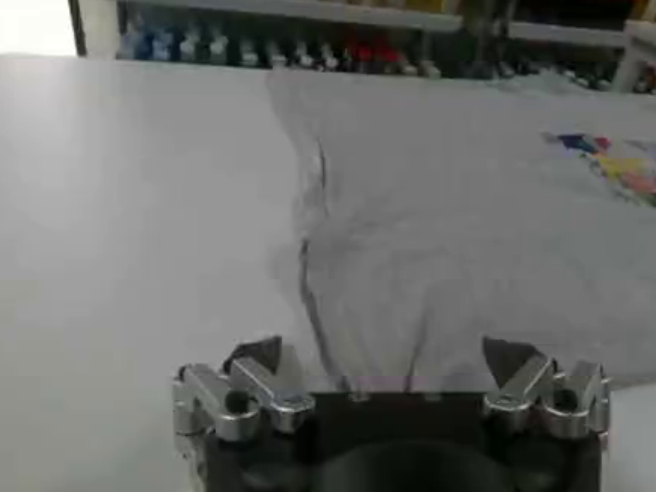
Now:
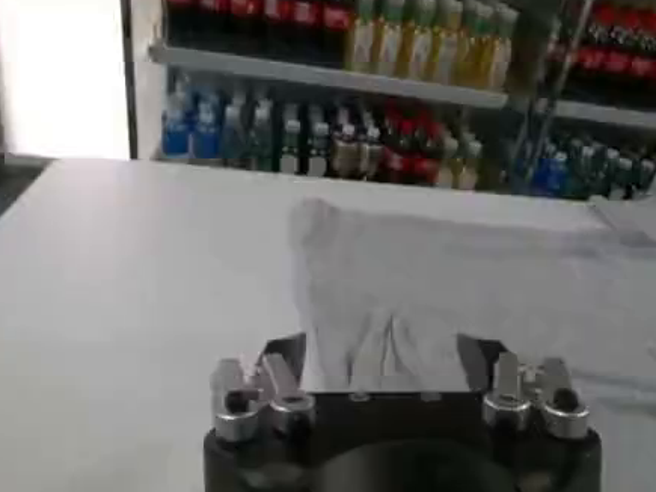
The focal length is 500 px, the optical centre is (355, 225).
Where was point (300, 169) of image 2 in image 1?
hidden
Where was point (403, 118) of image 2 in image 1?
[360, 46]
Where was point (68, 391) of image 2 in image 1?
[13, 219]
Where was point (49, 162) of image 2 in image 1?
hidden
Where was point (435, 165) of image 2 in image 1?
hidden
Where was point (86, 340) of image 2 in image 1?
[30, 185]
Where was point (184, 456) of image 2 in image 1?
[124, 259]
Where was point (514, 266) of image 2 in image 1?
[448, 132]
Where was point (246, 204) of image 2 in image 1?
[188, 90]
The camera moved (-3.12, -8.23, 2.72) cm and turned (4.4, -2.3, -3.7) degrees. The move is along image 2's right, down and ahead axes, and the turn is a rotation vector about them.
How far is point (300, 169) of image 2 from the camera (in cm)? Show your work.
In image 1: hidden, so can't triangulate
Estimated depth: about 133.9 cm
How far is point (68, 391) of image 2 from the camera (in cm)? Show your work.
In image 1: (13, 219)
Lens distortion: small
Corrected for the turn = (13, 219) rotated by (-4.4, 2.3, 3.7) degrees = (41, 236)
Parallax in y = 236 - 391 = -155 px
Pixels from centre = 236 - 225 = 11 px
Depth = (focal length * move down - pixels from centre * move ahead) / parallax = (500 * (-8.23) - 11 * 2.72) / (-155) = (-4115 - 29.92) / (-155) = -4144.92 / (-155) = 26.7 cm
